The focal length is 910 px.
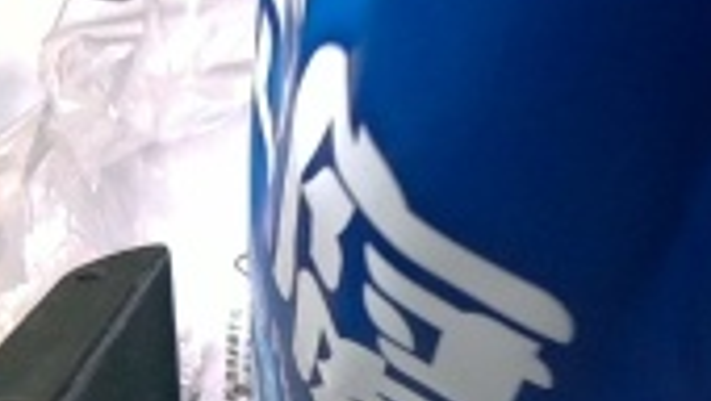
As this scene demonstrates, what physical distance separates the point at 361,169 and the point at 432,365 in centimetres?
1.5

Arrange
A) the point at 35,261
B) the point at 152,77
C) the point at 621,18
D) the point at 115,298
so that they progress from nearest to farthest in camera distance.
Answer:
the point at 621,18
the point at 115,298
the point at 35,261
the point at 152,77

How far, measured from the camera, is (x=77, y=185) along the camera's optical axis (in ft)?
0.86

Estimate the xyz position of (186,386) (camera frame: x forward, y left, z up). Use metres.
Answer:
(0.225, 0.042, -0.046)

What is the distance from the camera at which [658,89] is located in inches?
1.91

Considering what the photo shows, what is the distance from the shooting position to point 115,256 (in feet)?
0.36

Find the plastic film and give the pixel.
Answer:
(127, 156)

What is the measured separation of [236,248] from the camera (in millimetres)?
252

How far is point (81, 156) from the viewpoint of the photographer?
26.8cm

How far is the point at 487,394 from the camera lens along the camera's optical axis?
65 mm

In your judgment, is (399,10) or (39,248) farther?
(39,248)

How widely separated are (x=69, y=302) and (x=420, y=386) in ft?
0.15

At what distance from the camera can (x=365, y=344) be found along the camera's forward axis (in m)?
0.07

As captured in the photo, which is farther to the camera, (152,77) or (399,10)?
(152,77)

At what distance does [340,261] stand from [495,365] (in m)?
0.01

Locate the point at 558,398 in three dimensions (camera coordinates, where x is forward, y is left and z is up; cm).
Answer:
(6.2, -1.4, -1.4)

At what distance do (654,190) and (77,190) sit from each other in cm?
23.0

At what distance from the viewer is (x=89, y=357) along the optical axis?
8.7cm
